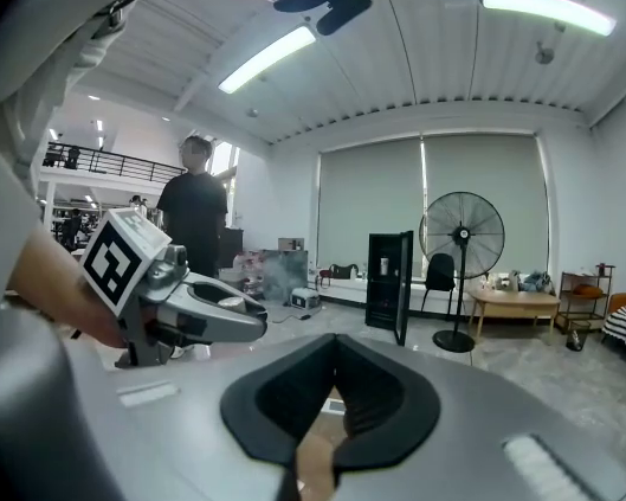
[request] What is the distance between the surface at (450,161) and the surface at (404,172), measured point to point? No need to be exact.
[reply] 67 cm
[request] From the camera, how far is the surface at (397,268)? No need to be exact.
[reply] 179 cm
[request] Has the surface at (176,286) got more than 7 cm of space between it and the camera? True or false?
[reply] true
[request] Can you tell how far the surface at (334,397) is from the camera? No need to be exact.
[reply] 45 cm
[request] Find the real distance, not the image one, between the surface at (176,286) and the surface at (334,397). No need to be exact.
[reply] 54 cm
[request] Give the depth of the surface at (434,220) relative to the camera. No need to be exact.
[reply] 137 cm
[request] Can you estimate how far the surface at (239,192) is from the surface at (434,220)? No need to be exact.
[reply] 410 cm
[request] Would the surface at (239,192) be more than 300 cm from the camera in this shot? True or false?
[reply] true
